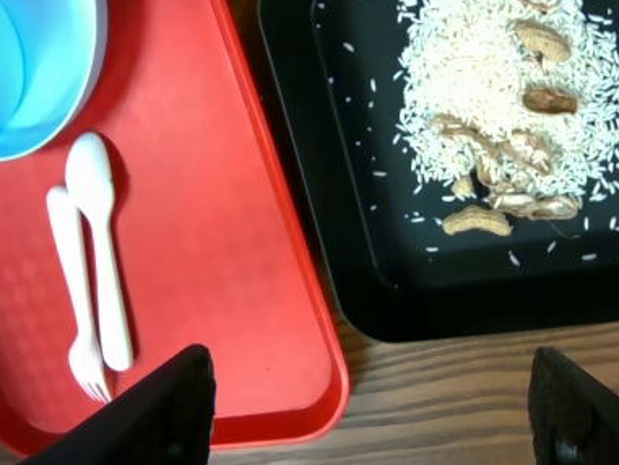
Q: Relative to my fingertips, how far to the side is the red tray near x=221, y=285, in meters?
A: 0.091 meters to the left
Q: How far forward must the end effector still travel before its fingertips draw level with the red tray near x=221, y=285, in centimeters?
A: 19.0 centimeters
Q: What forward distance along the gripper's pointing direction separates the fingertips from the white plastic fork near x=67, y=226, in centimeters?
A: 21.2 centimeters
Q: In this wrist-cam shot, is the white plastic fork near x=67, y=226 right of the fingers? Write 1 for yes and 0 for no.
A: 0
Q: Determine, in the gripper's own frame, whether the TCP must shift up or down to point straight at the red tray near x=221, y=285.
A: down
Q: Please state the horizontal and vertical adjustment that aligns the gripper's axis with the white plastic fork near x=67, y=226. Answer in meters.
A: 0.191 meters to the left, then 0.093 meters down
